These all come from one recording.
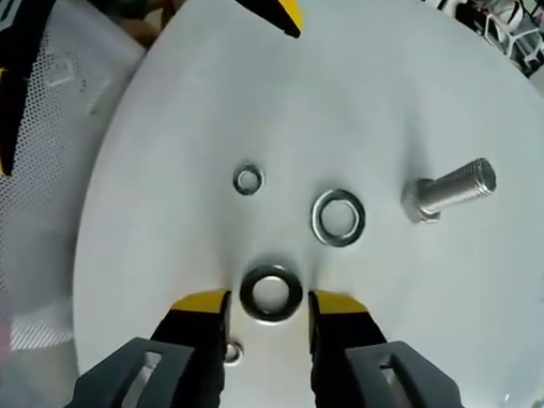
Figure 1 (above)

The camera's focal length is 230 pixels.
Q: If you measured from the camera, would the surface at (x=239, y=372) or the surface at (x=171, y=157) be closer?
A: The surface at (x=239, y=372).
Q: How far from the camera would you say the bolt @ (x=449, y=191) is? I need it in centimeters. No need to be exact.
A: Approx. 10 cm.
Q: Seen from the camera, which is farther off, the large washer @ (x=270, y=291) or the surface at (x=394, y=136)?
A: The surface at (x=394, y=136).
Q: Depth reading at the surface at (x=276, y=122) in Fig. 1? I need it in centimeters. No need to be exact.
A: Approx. 15 cm.
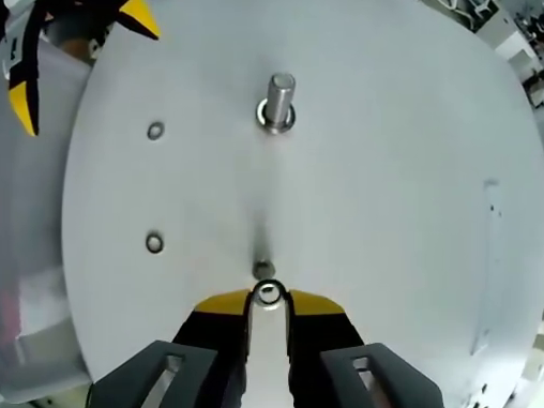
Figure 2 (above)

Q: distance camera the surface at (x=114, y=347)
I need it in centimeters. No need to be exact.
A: Approx. 17 cm.
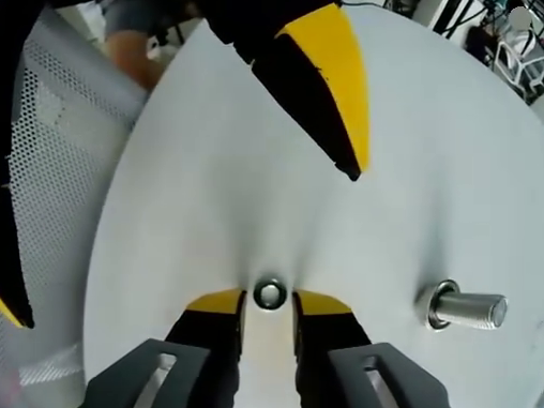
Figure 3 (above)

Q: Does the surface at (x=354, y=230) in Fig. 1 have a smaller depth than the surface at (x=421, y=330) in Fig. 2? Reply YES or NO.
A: YES.
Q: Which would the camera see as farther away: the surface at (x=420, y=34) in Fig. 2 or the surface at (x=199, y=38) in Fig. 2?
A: The surface at (x=420, y=34) in Fig. 2.
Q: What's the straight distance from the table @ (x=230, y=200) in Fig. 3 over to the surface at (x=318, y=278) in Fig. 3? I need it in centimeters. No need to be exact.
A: Approx. 7 cm.
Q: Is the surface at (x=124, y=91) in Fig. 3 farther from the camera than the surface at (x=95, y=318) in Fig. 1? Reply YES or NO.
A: YES.
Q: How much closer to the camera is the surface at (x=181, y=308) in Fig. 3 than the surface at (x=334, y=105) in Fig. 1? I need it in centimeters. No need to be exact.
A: 3 cm.
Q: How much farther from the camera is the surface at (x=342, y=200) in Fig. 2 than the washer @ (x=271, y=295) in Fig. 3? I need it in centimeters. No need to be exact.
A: 8 cm.
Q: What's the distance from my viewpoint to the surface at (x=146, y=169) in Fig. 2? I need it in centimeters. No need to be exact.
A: Approx. 19 cm.
